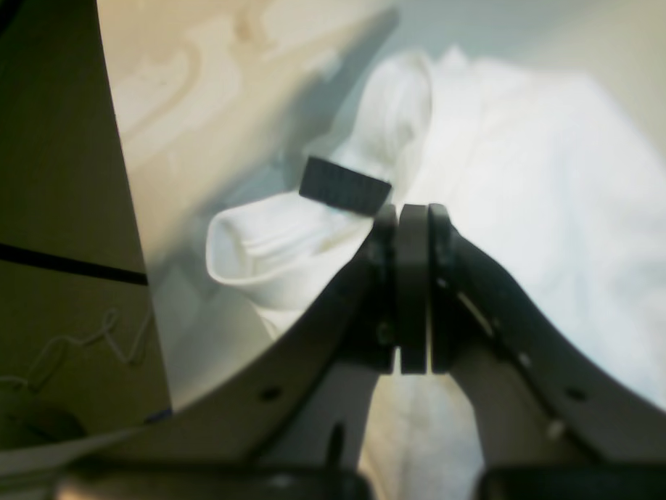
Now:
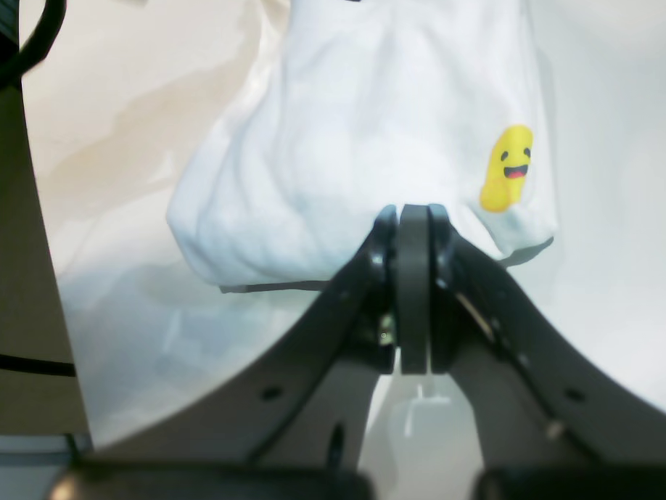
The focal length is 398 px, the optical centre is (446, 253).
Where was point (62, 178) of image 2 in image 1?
[153, 135]
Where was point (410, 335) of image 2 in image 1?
on the gripper
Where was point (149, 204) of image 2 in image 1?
[248, 200]
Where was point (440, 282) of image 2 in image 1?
on the gripper
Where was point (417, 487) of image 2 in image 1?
out of view
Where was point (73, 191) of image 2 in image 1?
[165, 155]
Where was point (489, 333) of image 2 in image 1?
on the gripper
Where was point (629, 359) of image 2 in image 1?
out of view
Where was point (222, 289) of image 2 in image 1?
hidden
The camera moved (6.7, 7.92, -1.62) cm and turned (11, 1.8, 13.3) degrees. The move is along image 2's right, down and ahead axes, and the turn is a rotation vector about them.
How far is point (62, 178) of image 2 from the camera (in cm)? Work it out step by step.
Match in image 1: (153, 135)
Lens distortion: small
With the camera's turn undone = (153, 135) rotated by (-11, -1.8, -13.3) degrees = (129, 283)
Shift in y = 283 - 178 = 105 px
Pixels from centre = 283 - 253 = 30 px
Depth = (focal length × move down - pixels from centre × move ahead) / shift = (398 × 7.92 - 30 × (-1.62)) / 105 = (3152.16 - (-48.6)) / 105 = 3200.76 / 105 = 30.5 cm
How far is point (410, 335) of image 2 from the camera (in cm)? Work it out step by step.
Match in image 1: it moves with the camera, so can't triangulate
Depth ≈ 9.5 cm
